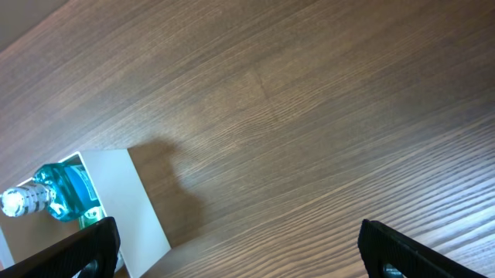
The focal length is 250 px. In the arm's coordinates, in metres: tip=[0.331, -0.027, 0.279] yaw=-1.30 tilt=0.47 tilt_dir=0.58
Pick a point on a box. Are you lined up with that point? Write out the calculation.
Box: at (132, 201)
Spot straight below the gripper: (275, 164)
Offset right in the picture ≈ -0.211 m
Offset up in the picture ≈ -0.057 m
Picture right, in the arm's axes = (cos(yaw), sin(yaw)) = (cos(-1.30), sin(-1.30)) = (0.267, -0.964)
Picture up, in the arm's axes = (-sin(yaw), cos(yaw)) = (0.964, 0.267)
Move = offset right × picture right + offset up × picture up = -0.211 × (0.267, -0.964) + (-0.057) × (0.964, 0.267) = (-0.111, 0.188) m
Goal = tip + move = (0.331, -0.027) + (-0.111, 0.188) = (0.220, 0.161) m
Length of the move = √((-0.111)² + 0.188²) = 0.218 m
Lined up (within 0.02 m)? 0.218 ≥ 0.02, so no
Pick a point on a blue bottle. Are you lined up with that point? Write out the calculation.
Blue bottle: at (63, 189)
Spot straight below the gripper: (275, 164)
Offset right in the picture ≈ -0.250 m
Offset up in the picture ≈ -0.025 m
Picture right, in the arm's axes = (cos(yaw), sin(yaw)) = (cos(-1.30), sin(-1.30)) = (0.267, -0.964)
Picture up, in the arm's axes = (-sin(yaw), cos(yaw)) = (0.964, 0.267)
Move = offset right × picture right + offset up × picture up = -0.250 × (0.267, -0.964) + (-0.025) × (0.964, 0.267) = (-0.091, 0.234) m
Goal = tip + move = (0.331, -0.027) + (-0.091, 0.234) = (0.240, 0.207) m
Length of the move = √((-0.091)² + 0.234²) = 0.251 m
Lined up (within 0.02 m)? 0.251 ≥ 0.02, so no
